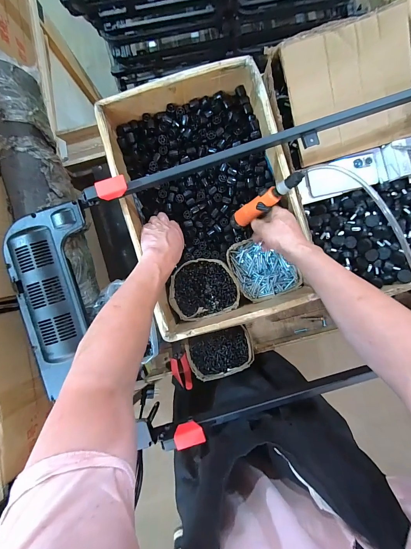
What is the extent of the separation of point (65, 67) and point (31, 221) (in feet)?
2.511

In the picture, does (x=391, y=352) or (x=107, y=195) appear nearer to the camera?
(x=391, y=352)

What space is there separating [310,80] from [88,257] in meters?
0.636

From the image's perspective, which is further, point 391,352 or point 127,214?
point 127,214

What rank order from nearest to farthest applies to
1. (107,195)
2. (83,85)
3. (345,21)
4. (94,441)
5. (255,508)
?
(94,441) < (255,508) < (107,195) < (345,21) < (83,85)

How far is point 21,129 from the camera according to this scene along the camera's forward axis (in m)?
0.528

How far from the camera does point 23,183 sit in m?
0.526

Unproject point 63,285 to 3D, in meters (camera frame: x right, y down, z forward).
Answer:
(-0.267, 0.017, 0.491)

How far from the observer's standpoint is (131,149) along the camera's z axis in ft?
1.970

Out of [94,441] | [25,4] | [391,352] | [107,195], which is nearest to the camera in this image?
[94,441]

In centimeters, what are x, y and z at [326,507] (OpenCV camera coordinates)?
(11.1, 21.3, 25.8)

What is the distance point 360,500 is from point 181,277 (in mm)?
497

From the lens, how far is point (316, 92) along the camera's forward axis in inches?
22.39

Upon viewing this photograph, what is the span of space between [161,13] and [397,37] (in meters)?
0.836

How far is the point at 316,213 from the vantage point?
2.061 feet

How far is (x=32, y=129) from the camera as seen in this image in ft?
1.772

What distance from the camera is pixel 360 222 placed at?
23.53 inches

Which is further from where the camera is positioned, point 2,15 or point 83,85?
point 83,85

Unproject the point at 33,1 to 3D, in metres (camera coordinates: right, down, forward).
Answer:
(-0.491, -0.778, 0.697)

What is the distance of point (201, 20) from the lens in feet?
3.290

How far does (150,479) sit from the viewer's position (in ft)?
2.792

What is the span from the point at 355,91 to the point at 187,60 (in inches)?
34.17

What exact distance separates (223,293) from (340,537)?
1.471 feet
